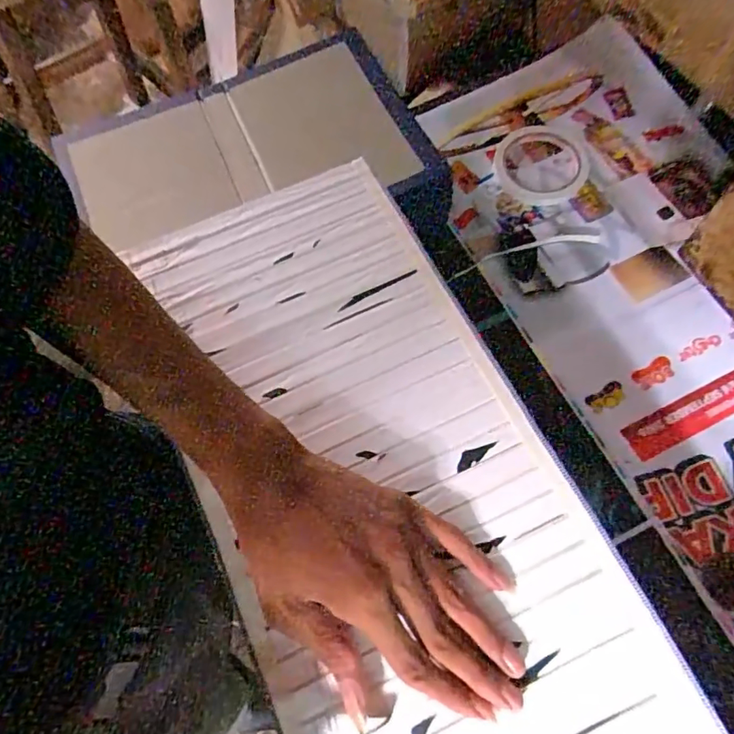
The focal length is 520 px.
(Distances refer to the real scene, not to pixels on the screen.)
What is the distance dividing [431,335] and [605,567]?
6.53 inches

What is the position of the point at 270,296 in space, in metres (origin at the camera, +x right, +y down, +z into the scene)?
(-0.067, -0.049, 0.364)

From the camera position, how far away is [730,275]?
11.13 inches

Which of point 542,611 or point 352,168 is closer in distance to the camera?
point 542,611

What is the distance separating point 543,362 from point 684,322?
13.3cm

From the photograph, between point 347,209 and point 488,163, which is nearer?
point 347,209

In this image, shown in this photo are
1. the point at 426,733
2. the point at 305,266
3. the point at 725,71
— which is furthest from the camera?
the point at 725,71

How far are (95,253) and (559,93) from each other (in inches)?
20.36

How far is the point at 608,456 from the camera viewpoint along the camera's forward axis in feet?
1.476

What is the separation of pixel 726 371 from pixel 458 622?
36.2 centimetres

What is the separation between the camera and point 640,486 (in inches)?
17.27

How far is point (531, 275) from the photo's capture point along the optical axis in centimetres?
50.9

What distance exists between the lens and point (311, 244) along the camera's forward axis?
37.7cm

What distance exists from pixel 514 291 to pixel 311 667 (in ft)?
1.213

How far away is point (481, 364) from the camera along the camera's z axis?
13.01 inches

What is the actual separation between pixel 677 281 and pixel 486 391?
29.2 centimetres

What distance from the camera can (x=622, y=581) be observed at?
0.942 feet

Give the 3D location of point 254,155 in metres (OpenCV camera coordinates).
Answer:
(-0.103, -0.193, 0.478)

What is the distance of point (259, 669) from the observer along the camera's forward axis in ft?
0.918

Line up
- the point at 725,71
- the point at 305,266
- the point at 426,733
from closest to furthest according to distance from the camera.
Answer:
the point at 426,733, the point at 305,266, the point at 725,71

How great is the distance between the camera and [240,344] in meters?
0.354

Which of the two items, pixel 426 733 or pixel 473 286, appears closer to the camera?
pixel 426 733

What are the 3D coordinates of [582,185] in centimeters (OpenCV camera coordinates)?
(21.9, -18.4, 53.2)
